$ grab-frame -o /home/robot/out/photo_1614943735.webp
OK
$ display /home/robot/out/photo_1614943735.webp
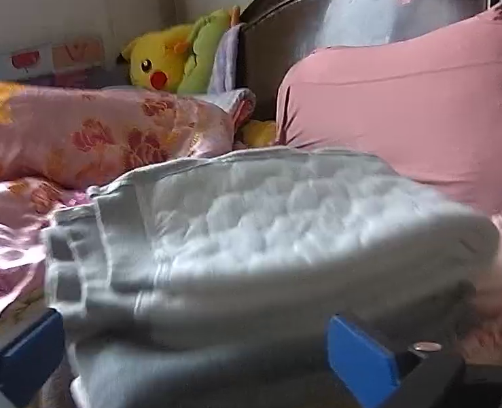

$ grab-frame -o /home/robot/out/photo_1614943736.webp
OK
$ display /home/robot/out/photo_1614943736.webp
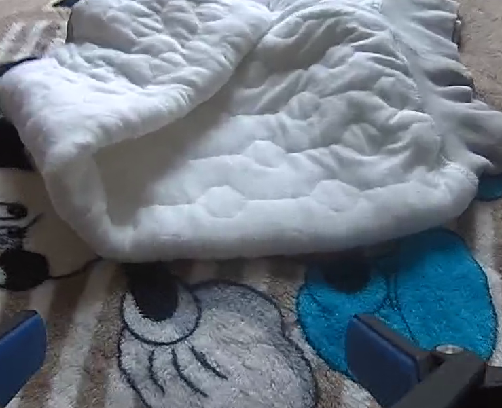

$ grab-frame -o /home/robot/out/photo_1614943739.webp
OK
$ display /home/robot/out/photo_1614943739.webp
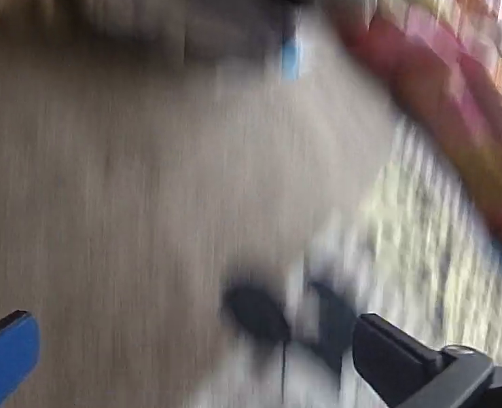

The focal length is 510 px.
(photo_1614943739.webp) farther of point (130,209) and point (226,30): Point (226,30).
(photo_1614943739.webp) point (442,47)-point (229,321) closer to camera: Point (229,321).
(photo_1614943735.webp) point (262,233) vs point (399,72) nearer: Point (262,233).
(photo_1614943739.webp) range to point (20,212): 248 mm.
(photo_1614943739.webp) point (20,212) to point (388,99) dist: 661 mm.
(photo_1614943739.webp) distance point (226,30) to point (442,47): 549 mm.
